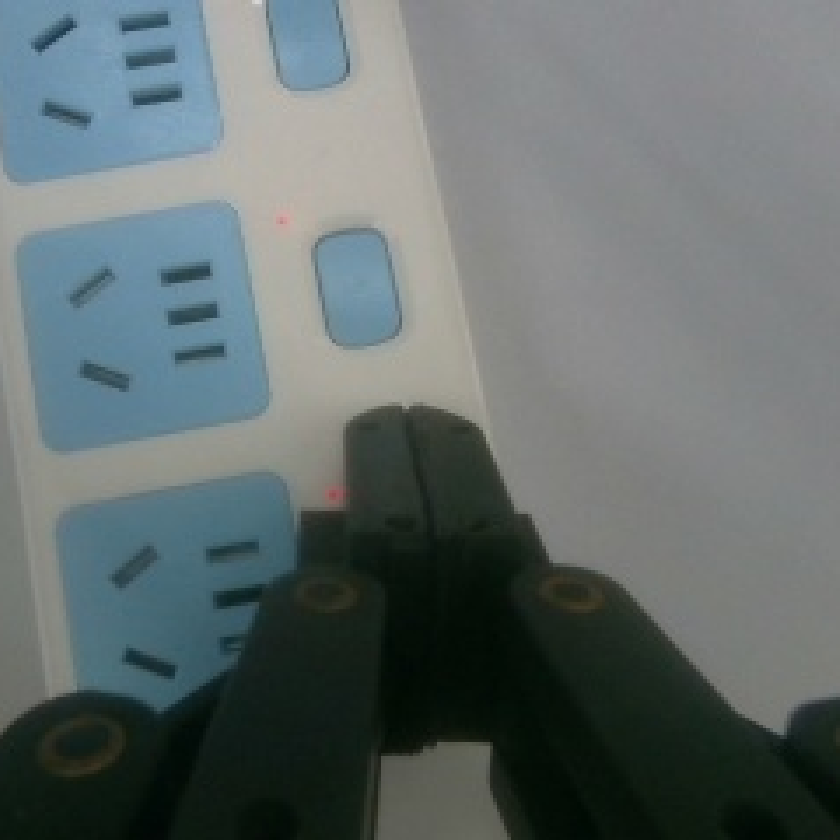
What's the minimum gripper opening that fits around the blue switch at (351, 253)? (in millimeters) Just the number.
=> 11
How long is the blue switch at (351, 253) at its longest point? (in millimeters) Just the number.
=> 17
